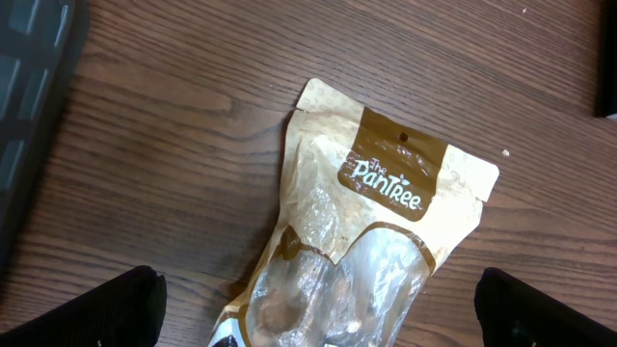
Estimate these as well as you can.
> Looking at the image, how far left or right of the fingertips is the Pantree snack bag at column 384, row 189? Answer in centimeters.
Right by 5.1 centimetres
> Estimate the distance from the camera to the Pantree snack bag. Answer in centimeters.
About 21.1 centimetres
